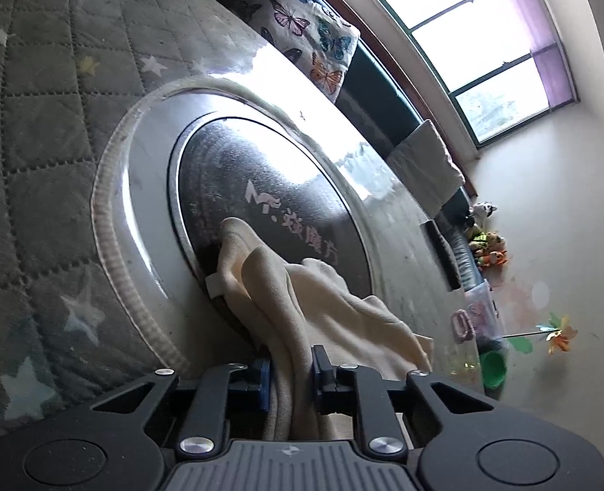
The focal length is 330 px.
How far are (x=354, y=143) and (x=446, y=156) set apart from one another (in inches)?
66.80

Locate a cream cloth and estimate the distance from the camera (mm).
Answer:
[325,307], 209 mm

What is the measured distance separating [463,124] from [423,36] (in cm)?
88.3

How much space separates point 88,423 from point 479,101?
3.255m

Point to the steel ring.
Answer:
(133, 211)

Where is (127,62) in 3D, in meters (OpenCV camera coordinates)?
(-0.128, -0.142, 0.190)

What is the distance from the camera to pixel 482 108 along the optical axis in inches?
98.75

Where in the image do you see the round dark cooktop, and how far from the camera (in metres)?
(273, 194), 0.266 metres

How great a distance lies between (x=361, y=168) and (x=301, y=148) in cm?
15.3

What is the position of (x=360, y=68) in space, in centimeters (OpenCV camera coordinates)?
(33.1, -99.4, 160.7)

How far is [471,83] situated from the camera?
2340 millimetres

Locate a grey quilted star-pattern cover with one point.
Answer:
[7, 149]

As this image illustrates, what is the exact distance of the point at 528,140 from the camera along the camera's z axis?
7.936 ft

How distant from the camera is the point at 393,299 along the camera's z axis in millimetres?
361

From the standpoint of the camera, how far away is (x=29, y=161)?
0.112 m

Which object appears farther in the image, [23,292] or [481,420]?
[23,292]

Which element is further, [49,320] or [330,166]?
[330,166]

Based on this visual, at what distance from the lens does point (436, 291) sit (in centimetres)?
52.9

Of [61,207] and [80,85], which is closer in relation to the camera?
[61,207]

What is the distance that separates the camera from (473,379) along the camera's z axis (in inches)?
21.15

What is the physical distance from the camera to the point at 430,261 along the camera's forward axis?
572mm
